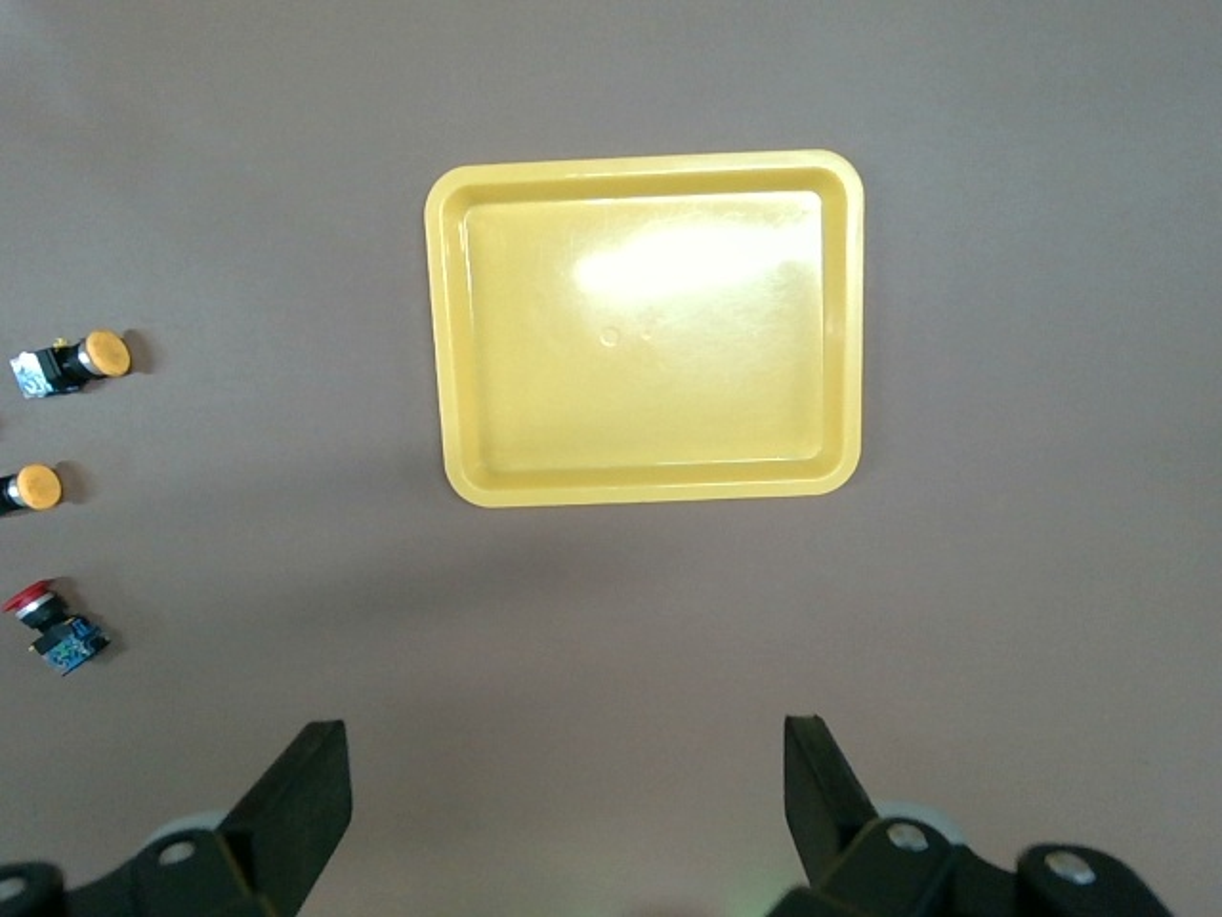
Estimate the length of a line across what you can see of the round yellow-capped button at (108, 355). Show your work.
Real size ≈ 3.8 cm
Edge pixels: (96, 330), (118, 374)
Apparent size = √((118 − 96)² + (374 − 330)²) = 49 px
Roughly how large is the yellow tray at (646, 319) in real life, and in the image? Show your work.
Real size ≈ 33.0 cm
Edge pixels: (436, 337), (860, 321)
Apparent size = √((860 − 436)² + (337 − 321)²) = 424 px
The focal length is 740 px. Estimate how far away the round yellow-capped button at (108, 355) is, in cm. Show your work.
Distance from the camera = focal length × real size / apparent size = 740 × 3.8 / 49 = 57.4 cm
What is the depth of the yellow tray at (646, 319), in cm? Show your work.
Distance from the camera = focal length × real size / apparent size = 740 × 33.0 / 424 = 57.6 cm
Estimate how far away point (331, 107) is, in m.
0.57
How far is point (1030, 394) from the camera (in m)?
0.60
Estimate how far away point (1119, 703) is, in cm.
64.5
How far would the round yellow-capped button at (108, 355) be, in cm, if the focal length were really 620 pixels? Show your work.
Distance from the camera = focal length × real size / apparent size = 620 × 3.8 / 49 = 48.1 cm
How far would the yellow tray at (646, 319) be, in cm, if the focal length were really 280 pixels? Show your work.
Distance from the camera = focal length × real size / apparent size = 280 × 33.0 / 424 = 21.8 cm
